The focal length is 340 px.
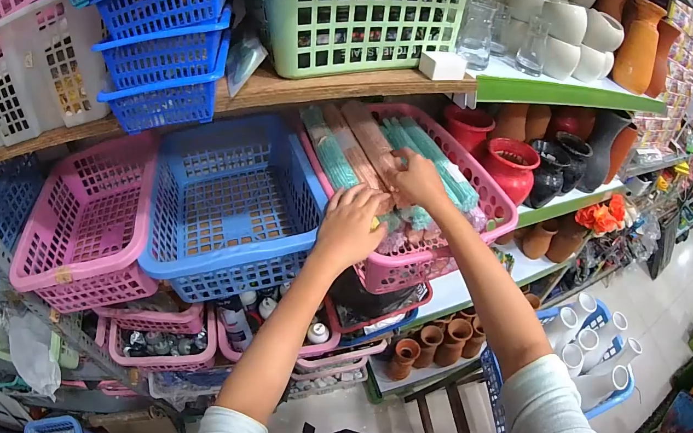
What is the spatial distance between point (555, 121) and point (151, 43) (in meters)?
0.958

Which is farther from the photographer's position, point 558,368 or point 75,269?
point 75,269

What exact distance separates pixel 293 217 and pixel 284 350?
34.7cm

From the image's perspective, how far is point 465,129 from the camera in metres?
0.729

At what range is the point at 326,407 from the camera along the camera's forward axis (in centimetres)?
127.0

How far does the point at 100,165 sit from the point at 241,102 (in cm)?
57.1

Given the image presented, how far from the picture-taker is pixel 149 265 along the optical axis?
43.5cm

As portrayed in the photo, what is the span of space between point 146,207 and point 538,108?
3.047ft

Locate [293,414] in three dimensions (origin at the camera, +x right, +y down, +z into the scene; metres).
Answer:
(-0.224, 0.863, 1.272)

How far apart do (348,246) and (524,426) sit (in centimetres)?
31.6

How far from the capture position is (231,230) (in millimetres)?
660

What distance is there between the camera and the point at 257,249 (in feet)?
1.497

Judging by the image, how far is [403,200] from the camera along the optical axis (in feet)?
1.701

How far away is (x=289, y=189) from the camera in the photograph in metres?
0.731

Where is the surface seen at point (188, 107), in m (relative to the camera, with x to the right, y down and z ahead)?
(-0.154, -0.104, 0.290)

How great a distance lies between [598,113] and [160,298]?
1287 millimetres

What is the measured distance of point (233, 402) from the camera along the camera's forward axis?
0.351 m

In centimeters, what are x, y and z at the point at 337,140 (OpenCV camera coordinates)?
(-1.8, -14.3, 62.7)

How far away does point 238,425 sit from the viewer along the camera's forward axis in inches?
12.40
